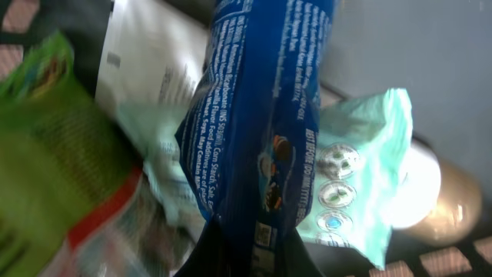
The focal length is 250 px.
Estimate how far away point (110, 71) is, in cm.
14.0
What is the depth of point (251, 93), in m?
0.076
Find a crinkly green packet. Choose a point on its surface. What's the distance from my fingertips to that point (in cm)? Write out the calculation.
Where the fingertips would meet: pixel (244, 227), depth ≈ 9.5 cm
Crinkly green packet: pixel (364, 138), depth ≈ 10.2 cm
Forward = object depth - fingertip depth = 10.2 - 9.5 = 0.7 cm
Right of the fingertips ≈ 4.9 cm
Down from the fingertips ≈ -3.4 cm
Straight-line distance = √(forward² + right² + down²) = √(0.7² + 4.9² + (-3.4)²) = 6.0 cm
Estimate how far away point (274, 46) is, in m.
0.075
